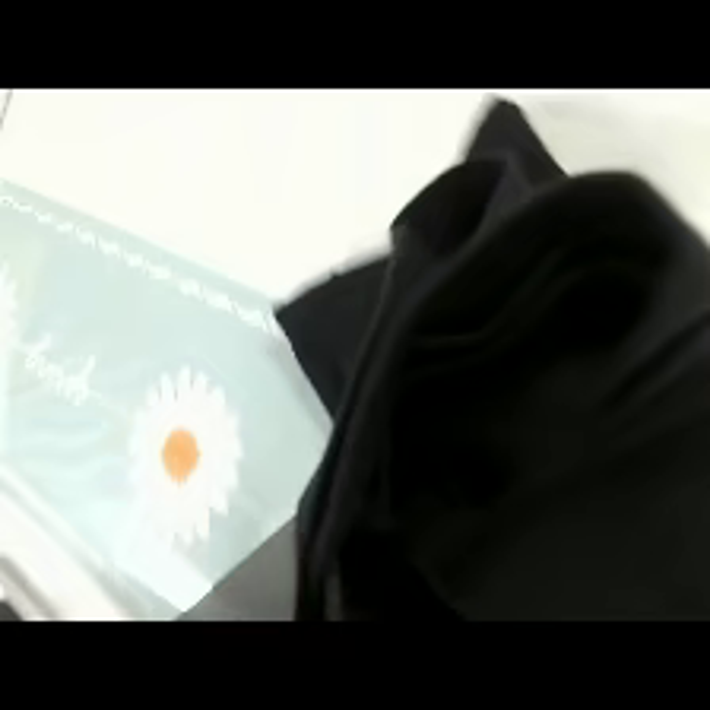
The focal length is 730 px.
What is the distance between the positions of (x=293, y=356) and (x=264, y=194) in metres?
0.120

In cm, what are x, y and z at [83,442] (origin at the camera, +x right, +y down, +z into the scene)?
(-19.2, 4.1, 62.1)

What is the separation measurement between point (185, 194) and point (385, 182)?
185 mm

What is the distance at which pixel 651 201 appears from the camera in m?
0.344

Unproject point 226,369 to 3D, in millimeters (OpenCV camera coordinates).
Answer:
(-59, -18, 526)

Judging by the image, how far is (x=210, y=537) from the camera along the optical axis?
52.5 centimetres

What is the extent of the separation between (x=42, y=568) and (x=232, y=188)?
37.1cm

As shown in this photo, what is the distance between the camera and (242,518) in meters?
0.507

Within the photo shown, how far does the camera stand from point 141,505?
573 millimetres

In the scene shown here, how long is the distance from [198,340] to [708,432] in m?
0.345

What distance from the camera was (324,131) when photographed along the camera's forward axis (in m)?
0.483

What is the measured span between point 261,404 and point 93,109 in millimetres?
337

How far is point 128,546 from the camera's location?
0.579m

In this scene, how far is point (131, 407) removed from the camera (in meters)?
0.588

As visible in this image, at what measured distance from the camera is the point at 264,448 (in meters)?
0.498

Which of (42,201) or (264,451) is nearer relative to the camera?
(264,451)

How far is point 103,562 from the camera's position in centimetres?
59.6

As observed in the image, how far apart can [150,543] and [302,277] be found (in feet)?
0.789

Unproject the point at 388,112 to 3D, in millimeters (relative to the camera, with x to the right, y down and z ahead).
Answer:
(50, -176, 452)
